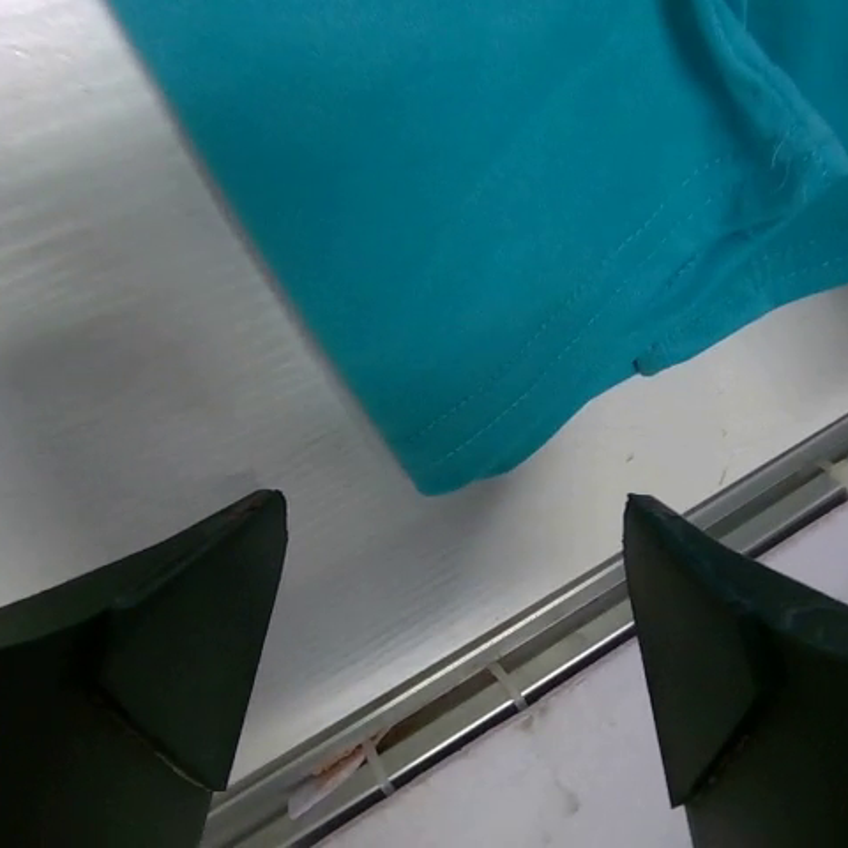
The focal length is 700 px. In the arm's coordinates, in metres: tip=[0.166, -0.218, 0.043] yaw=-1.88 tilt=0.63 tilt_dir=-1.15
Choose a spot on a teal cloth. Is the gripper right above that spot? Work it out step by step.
Teal cloth: at (514, 204)
Going straight down, the gripper lands at: (399, 450)
Error right in the picture ~ 0.029 m
Error up in the picture ~ 0.058 m
Picture right, in the arm's axes = (cos(yaw), sin(yaw)) = (cos(-1.88), sin(-1.88)) = (-0.304, -0.953)
Picture up, in the arm's axes = (-sin(yaw), cos(yaw)) = (0.953, -0.304)
Move = error right * picture right + error up * picture up = 0.029 * (-0.304, -0.953) + 0.058 * (0.953, -0.304) = (0.046, -0.045) m
New position = tip + move = (0.166, -0.218) + (0.046, -0.045) = (0.212, -0.263) m
Distance to move = sqrt(0.046**2 + (-0.045)**2) = 0.064 m
Lined up (within 0.02 m)? 0.064 >= 0.02, so no
